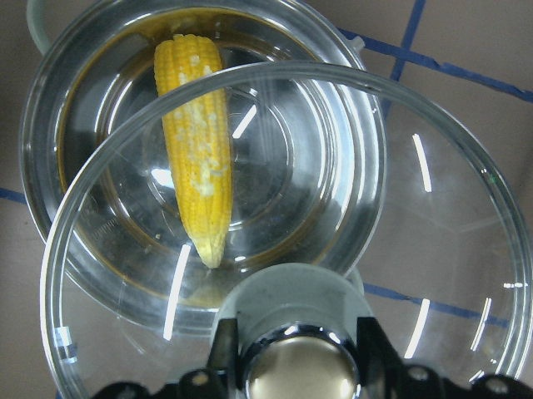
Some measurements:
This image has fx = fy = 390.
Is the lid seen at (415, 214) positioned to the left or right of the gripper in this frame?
right

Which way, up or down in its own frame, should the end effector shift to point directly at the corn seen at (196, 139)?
up

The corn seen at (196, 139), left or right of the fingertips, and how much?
left by 6.6 cm

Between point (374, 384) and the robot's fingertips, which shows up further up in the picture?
the robot's fingertips

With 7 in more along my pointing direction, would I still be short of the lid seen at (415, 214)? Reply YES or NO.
YES

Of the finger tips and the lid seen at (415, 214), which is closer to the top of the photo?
the lid seen at (415, 214)

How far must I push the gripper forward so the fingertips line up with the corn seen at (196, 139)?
13.8 cm

